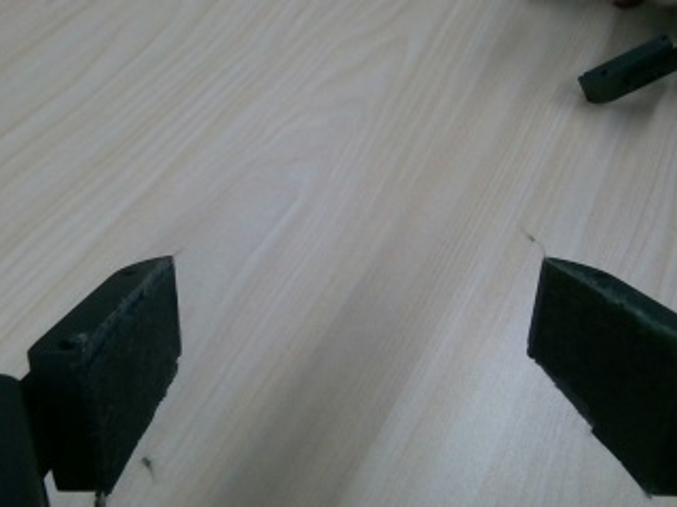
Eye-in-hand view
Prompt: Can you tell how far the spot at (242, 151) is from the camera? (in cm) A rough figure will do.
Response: 22 centimetres

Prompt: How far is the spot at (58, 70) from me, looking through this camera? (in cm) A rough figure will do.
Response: 23 centimetres

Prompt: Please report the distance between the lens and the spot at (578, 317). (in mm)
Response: 85 millimetres

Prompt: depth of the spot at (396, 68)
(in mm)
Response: 260 millimetres

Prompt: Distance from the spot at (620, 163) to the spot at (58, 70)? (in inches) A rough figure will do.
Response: 12 inches

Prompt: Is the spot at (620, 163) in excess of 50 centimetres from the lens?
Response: no

